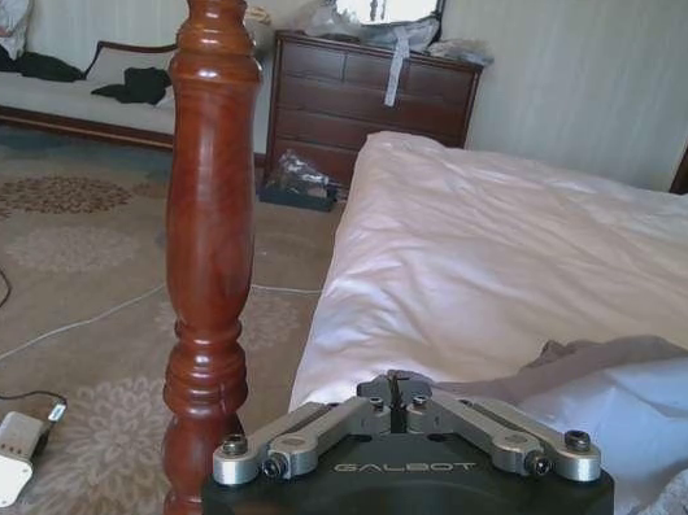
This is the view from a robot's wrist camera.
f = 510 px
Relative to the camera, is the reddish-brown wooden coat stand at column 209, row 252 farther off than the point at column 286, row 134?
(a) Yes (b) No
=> b
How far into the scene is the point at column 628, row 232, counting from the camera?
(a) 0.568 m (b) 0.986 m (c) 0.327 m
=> b
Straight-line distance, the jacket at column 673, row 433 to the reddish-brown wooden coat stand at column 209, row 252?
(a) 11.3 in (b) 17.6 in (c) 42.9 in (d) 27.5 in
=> b
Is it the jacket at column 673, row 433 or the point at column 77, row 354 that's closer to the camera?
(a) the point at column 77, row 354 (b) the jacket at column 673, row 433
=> b
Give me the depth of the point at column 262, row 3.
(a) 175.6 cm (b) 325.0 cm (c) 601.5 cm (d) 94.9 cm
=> b
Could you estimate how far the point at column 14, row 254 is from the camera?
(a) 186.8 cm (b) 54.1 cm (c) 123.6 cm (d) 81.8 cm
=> a
